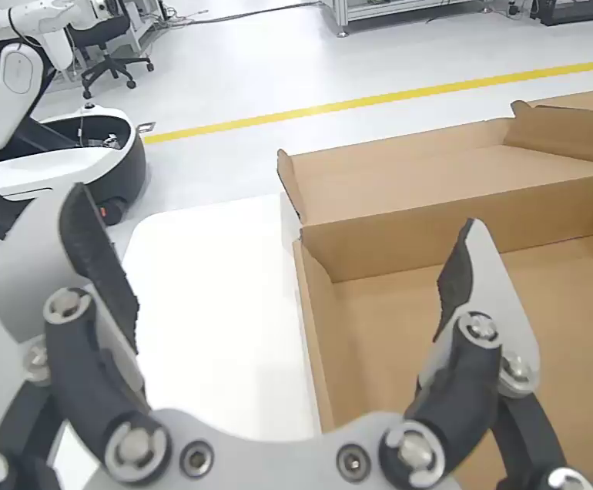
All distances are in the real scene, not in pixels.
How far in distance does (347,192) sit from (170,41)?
11.536 ft

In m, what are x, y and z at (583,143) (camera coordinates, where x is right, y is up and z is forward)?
(0.303, 0.106, 0.385)

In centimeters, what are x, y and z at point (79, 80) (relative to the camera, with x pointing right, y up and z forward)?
(-179.4, 135.0, 278.5)

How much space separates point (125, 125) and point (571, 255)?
1683 mm

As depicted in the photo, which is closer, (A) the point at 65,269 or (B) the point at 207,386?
(A) the point at 65,269

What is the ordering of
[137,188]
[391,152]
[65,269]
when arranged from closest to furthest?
1. [65,269]
2. [391,152]
3. [137,188]

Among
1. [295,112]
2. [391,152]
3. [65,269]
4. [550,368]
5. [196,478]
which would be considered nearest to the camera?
[196,478]

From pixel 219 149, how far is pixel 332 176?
1.468m

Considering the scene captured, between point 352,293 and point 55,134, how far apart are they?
1666 mm

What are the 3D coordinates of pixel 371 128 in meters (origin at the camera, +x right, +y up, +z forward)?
(0.376, 0.580, 1.815)

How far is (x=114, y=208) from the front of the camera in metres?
1.504

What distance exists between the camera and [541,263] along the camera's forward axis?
354 millimetres

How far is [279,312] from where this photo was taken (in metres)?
0.369

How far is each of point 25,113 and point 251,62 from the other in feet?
5.527

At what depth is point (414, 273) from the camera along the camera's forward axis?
0.366m

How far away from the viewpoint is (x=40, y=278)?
0.083m

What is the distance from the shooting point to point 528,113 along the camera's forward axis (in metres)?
0.474

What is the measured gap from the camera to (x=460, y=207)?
1.122 ft

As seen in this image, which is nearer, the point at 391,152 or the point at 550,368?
the point at 550,368

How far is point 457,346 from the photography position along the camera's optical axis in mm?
81

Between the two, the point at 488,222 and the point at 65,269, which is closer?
the point at 65,269

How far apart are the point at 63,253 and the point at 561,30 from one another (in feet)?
10.497

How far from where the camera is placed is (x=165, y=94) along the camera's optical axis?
2407 mm
